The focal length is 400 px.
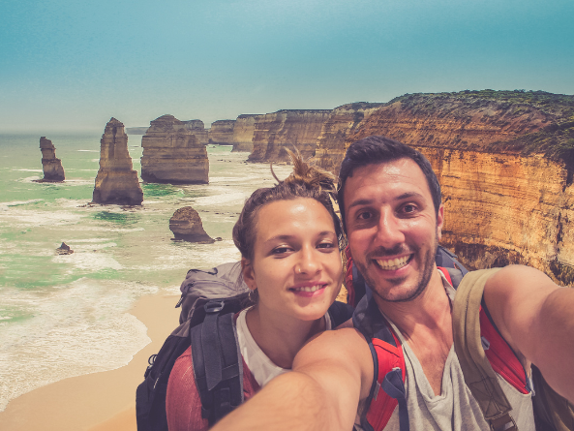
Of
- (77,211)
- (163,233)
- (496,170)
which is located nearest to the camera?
(496,170)

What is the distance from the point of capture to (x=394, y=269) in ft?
6.65

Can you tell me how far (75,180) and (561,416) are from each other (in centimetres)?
6236

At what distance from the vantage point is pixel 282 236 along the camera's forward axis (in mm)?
2019

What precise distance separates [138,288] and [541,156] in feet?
50.0

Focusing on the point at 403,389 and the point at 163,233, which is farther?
the point at 163,233

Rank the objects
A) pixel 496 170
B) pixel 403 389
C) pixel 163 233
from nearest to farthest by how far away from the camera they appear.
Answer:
pixel 403 389
pixel 496 170
pixel 163 233

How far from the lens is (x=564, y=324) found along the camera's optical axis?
1.32m

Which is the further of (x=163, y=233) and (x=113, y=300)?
(x=163, y=233)

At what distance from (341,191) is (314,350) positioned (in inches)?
37.5

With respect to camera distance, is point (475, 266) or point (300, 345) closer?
point (300, 345)

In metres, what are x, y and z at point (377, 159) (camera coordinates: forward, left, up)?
(2.17, -0.49, 0.30)

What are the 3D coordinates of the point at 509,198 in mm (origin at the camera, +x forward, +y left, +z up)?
(13095, -7261, 554)

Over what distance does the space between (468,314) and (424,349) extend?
334mm

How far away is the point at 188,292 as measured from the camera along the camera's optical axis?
101 inches

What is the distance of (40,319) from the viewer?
13050 mm

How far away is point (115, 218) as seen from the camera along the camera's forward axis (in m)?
32.0

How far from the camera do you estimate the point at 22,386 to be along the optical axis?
29.5ft

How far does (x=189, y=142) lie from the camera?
4990 cm

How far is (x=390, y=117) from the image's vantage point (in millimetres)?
17703

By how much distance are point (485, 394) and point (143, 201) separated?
4123 centimetres

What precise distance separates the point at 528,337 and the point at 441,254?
3.72 ft

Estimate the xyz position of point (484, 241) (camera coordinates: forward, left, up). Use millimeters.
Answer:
(13799, -6821, -918)
